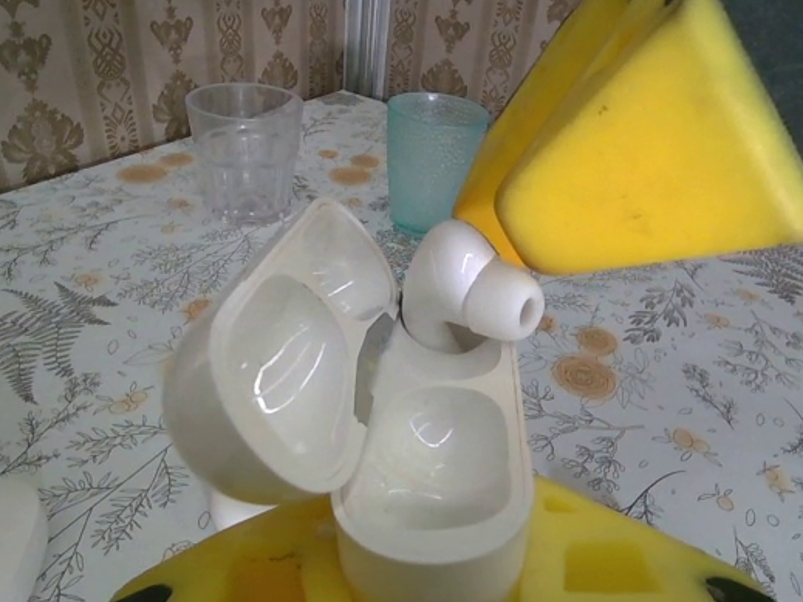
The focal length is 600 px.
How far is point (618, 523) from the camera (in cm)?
7.2
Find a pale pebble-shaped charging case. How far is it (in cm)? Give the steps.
Position in the image: (302, 393)
Edges: (236, 281), (516, 583)
Size in the image = sqrt((516 - 236)**2 + (583 - 281)**2) = 412 px
Physical size ~ 4.3 cm
Distance = focal length * physical size / size in the image = 600 * 4.3 / 412 = 6.3 cm
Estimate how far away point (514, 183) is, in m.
0.087
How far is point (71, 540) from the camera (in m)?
0.243
